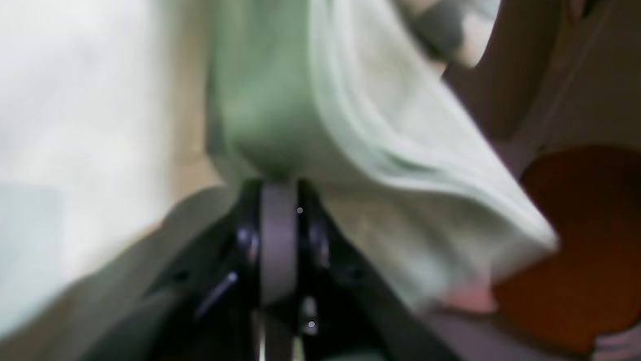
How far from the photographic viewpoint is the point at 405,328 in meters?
0.07

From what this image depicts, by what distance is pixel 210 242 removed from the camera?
0.09 metres

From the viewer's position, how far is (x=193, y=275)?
8.1 cm

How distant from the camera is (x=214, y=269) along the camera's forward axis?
8.3cm

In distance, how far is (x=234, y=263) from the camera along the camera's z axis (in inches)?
3.40

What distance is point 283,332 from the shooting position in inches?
3.82

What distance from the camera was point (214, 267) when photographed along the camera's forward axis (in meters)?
0.08

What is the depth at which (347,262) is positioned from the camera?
88 mm
